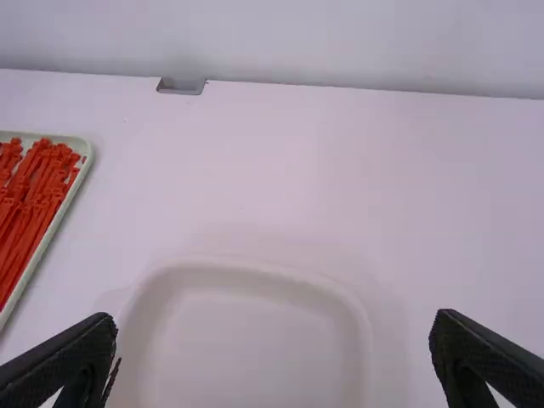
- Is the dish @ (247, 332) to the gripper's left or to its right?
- Left.
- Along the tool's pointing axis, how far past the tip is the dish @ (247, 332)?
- Approximately 133 millimetres.
